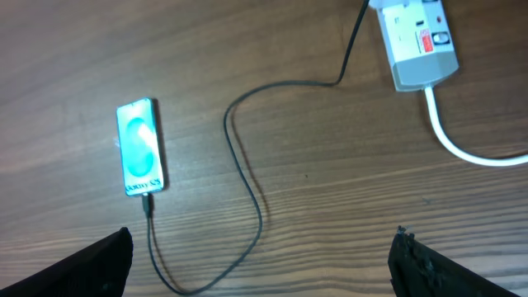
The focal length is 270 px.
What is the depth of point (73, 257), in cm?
7.0
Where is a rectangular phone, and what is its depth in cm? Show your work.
Location: (136, 115)
Edge pixels: (134, 102), (145, 193)
Span in the image = √((145 - 134)² + (193 - 102)²) = 92 px
Actual span ≈ 14.3 cm
Distance = focal length × actual span / span in the image = 270 × 14.3 / 92 = 42.0 cm
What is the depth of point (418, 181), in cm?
31.1
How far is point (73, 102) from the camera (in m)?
0.467
